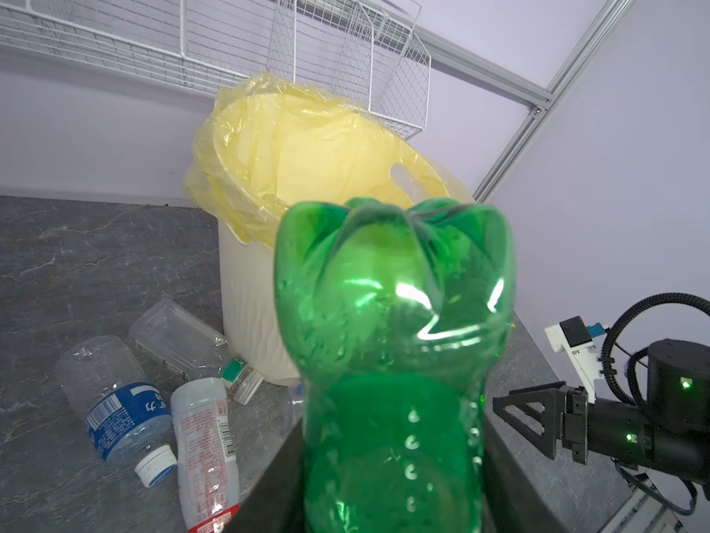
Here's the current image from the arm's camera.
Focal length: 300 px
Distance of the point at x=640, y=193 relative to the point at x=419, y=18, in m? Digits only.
0.529
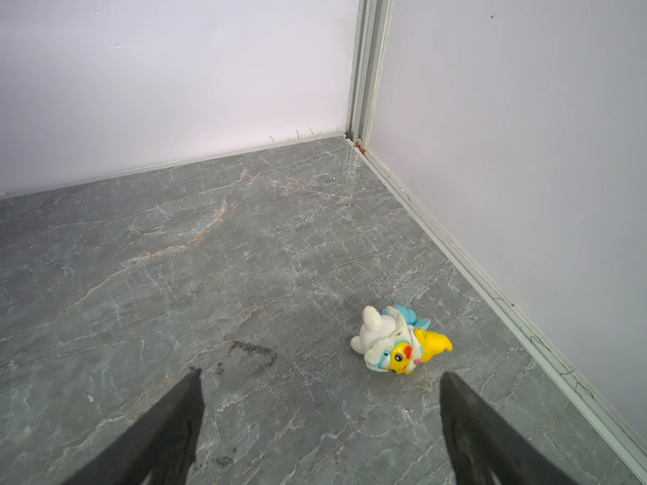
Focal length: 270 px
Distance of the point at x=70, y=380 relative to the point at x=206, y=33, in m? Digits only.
0.378
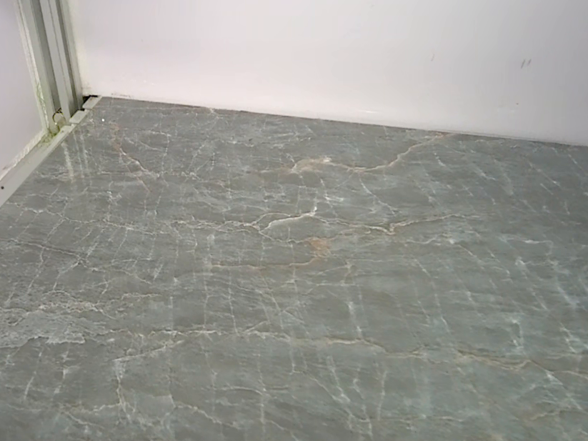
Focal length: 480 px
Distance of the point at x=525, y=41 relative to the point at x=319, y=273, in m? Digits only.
0.253
